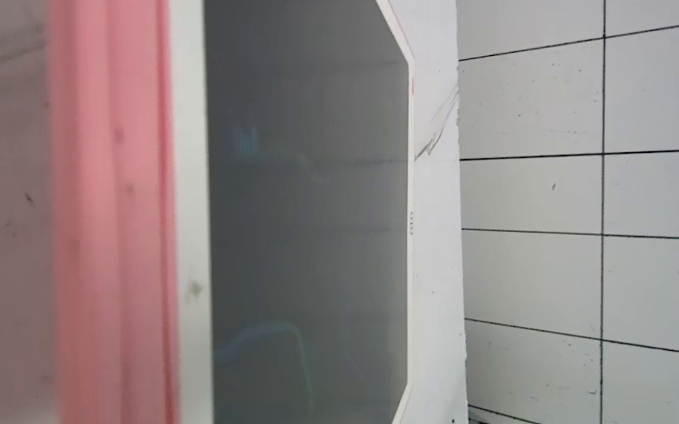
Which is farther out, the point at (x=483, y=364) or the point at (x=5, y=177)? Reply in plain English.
The farther one is the point at (x=483, y=364).
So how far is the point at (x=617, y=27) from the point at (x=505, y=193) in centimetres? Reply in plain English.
I'd say 14.2 cm.
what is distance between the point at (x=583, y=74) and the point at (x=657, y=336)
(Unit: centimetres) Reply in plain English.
Close to 19.7 cm.
